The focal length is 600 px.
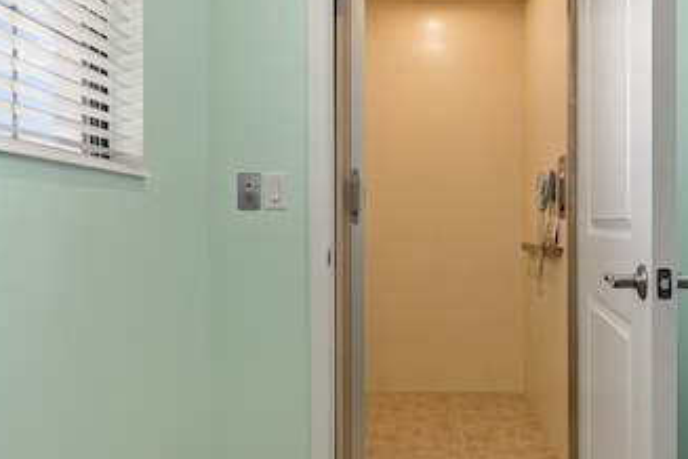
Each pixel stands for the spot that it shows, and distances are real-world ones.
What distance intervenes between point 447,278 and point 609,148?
2.30m

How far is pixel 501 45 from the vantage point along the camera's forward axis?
347 centimetres

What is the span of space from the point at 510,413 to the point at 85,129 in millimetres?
2461

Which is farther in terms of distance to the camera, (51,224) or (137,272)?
(137,272)

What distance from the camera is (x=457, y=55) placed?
3.52 meters

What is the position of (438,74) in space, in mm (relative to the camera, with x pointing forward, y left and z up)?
(3537, -580, 915)

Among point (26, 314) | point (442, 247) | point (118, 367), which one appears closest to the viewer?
point (26, 314)

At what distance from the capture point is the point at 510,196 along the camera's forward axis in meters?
3.45

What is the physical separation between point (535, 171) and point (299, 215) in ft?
5.33

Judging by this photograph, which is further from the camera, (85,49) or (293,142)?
(293,142)

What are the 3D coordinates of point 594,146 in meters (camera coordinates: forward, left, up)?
(1.48, -0.66, 0.22)

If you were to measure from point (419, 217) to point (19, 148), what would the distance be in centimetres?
264

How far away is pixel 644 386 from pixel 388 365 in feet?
8.81

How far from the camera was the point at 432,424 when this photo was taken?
2.92 metres

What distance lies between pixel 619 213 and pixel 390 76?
8.46ft

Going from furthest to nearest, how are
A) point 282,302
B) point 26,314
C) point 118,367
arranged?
point 282,302 > point 118,367 > point 26,314

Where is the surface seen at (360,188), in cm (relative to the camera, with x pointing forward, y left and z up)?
(206, -7, 14)

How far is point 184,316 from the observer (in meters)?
1.80

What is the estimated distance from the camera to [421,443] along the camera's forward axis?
8.65ft

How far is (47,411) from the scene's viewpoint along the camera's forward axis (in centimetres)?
120

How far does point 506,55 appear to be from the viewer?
3.46 meters

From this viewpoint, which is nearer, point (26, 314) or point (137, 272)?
point (26, 314)

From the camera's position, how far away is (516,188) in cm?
344
